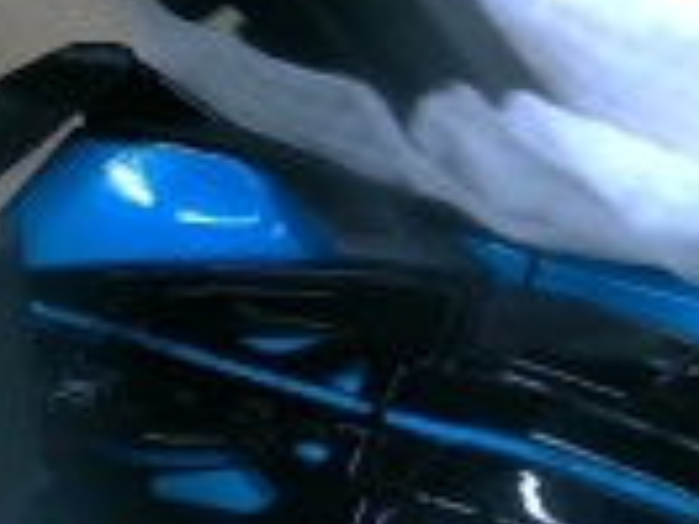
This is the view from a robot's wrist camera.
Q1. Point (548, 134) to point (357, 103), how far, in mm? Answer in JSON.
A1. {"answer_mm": 20}

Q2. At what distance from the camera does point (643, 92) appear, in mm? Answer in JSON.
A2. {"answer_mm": 117}

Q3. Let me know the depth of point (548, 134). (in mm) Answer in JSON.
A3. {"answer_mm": 113}

